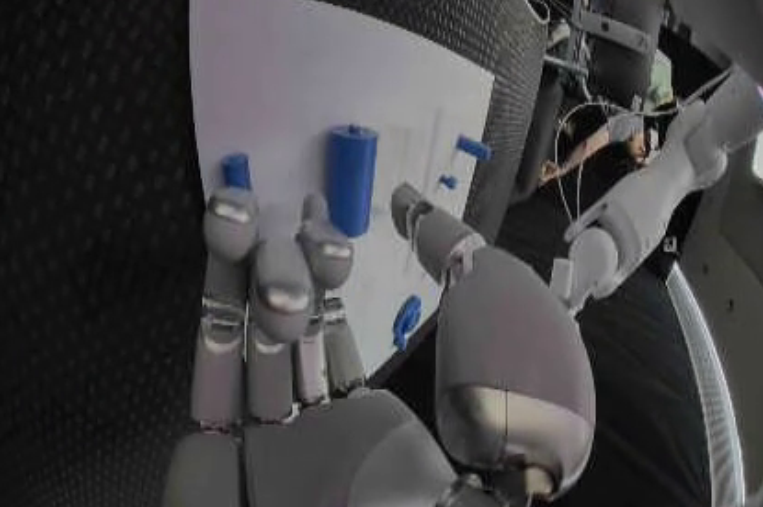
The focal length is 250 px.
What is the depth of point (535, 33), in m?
0.392
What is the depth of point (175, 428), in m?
0.151
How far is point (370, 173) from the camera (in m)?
0.155
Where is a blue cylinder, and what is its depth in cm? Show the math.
Position in the image: (352, 175)
Opposite edges: (323, 180), (373, 183)
Size in the image = sqrt((373 - 323)^2 + (183 - 180)^2) = 50 px
Actual size ≈ 3.3 cm
Distance from the camera = focal length * actual size / size in the image = 250 * 3.3 / 50 = 16.5 cm
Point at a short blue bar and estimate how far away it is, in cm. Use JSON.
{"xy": [238, 171], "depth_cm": 11.1}
